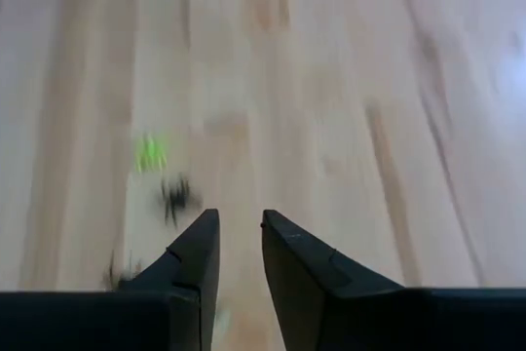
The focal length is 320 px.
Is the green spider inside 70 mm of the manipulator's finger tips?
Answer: no
